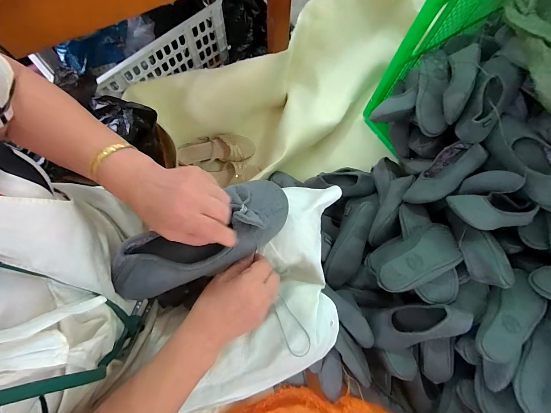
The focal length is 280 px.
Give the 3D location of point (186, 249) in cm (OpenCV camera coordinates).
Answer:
(-12.5, 6.1, 38.9)

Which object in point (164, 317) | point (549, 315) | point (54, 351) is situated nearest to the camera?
point (54, 351)

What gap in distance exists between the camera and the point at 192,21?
733 millimetres

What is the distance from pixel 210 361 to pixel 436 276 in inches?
20.41

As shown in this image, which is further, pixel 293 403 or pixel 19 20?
pixel 293 403

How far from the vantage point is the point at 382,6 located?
3.251 feet

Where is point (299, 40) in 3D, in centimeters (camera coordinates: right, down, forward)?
(8.8, -61.1, 101.6)

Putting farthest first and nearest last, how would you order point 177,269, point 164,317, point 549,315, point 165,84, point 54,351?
1. point 165,84
2. point 549,315
3. point 164,317
4. point 177,269
5. point 54,351

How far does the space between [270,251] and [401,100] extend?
1.834 ft

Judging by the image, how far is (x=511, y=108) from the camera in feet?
2.19

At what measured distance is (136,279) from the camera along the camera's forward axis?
342mm

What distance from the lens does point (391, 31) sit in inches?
39.22

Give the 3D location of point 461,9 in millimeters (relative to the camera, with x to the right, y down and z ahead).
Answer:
(447, -474, 663)

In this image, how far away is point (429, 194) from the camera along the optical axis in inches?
26.00

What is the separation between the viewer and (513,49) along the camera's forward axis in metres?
0.64

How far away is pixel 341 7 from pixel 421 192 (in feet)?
2.54

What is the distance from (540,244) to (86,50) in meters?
1.21

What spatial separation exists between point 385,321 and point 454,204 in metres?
0.32

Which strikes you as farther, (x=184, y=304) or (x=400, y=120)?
(x=400, y=120)

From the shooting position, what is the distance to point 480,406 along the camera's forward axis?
24.46 inches

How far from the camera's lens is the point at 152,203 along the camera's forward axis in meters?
0.29

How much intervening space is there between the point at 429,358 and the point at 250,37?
105.8 cm

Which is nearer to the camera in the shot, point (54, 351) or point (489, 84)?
point (54, 351)
